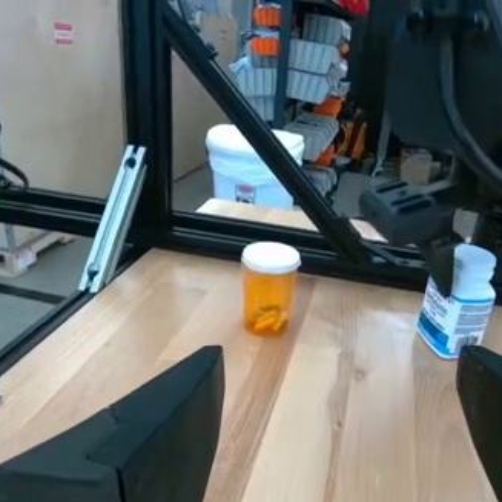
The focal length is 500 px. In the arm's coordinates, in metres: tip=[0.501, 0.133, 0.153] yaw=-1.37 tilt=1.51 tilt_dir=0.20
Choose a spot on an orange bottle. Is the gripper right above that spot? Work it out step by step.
Orange bottle: pixel (269, 287)
Spot straight below the gripper: below the picture
Offset right in the picture ≈ -0.021 m
Offset up in the picture ≈ 0.255 m
Picture right, in the arm's axes = (cos(yaw), sin(yaw)) = (cos(-1.37), sin(-1.37)) = (0.199, -0.980)
Picture up, in the arm's axes = (-sin(yaw), cos(yaw)) = (0.980, 0.199)
Move = offset right · picture right + offset up · picture up = -0.021 · (0.199, -0.980) + 0.255 · (0.980, 0.199) = (0.246, 0.071) m
Goal = tip + move = (0.501, 0.133) + (0.246, 0.071) = (0.747, 0.204) m
Length of the move = √(0.246² + 0.071²) = 0.256 m
Lined up (within 0.02 m)? 0.256 ≥ 0.02, so no
